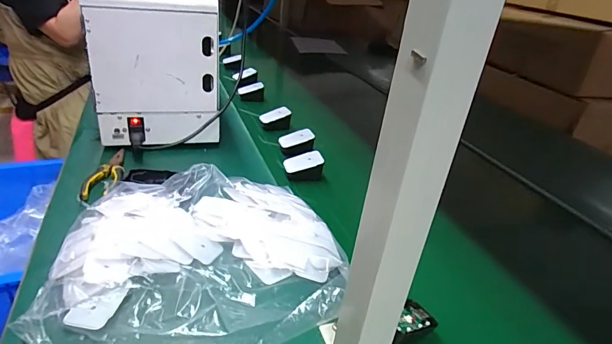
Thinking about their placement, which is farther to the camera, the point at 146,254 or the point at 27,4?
the point at 27,4

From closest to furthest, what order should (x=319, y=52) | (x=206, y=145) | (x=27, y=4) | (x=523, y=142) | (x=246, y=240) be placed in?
(x=246, y=240)
(x=206, y=145)
(x=523, y=142)
(x=27, y=4)
(x=319, y=52)

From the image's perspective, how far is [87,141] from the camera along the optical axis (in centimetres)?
71.6

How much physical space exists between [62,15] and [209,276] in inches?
42.66

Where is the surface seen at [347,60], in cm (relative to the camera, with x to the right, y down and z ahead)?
(17.1, -46.2, 163.2)

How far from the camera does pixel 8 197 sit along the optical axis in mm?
866

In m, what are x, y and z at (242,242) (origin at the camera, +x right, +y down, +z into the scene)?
(-0.083, 0.091, 0.506)

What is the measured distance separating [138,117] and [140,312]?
0.394 metres

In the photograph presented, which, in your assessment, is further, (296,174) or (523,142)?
(523,142)

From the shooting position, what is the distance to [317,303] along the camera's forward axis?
0.414 m

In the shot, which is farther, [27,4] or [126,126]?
[27,4]

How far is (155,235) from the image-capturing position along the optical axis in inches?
19.29

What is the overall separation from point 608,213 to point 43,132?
1.621 meters

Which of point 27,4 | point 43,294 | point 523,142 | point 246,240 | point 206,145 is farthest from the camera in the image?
point 27,4

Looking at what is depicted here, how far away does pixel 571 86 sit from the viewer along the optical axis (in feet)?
4.640

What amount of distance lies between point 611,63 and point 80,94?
5.780 feet

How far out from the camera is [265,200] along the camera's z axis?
1.841ft

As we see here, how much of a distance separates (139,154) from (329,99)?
1890mm

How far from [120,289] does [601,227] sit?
740mm

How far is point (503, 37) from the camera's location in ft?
4.962

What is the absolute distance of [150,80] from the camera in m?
0.667

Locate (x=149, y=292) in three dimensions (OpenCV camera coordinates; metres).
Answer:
(-0.175, 0.134, 0.433)

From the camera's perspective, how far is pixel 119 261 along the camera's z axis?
0.438 m
